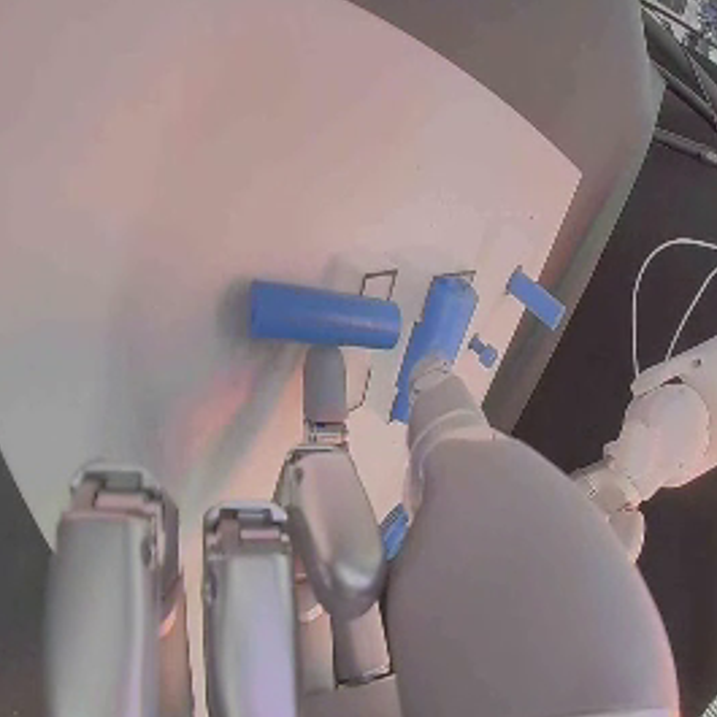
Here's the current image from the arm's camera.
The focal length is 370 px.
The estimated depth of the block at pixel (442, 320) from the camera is six inches.
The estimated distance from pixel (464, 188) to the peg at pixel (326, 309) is four inches.
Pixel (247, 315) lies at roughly four inches from the camera.
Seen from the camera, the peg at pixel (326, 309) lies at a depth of four inches.
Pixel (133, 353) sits four inches from the camera.
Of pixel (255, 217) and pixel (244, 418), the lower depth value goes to pixel (255, 217).
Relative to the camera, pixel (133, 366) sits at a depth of four inches.
